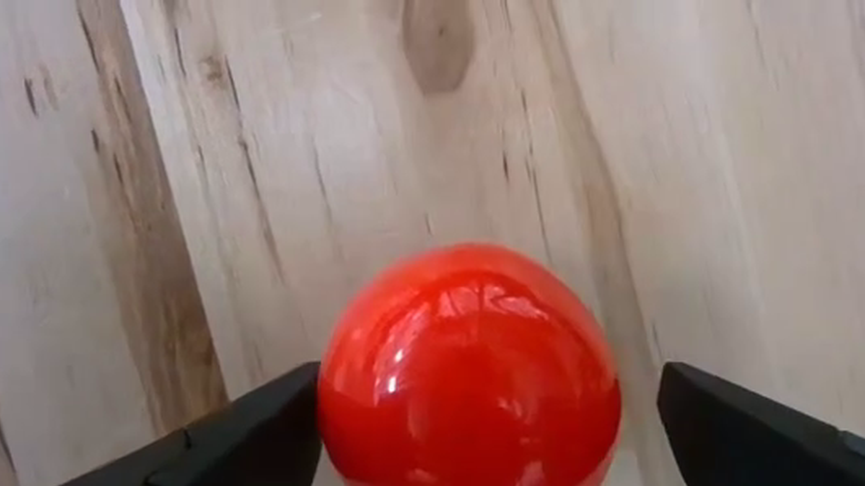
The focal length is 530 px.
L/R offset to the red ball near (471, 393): 0.3 inches to the left.
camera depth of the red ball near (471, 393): 3.2 inches.
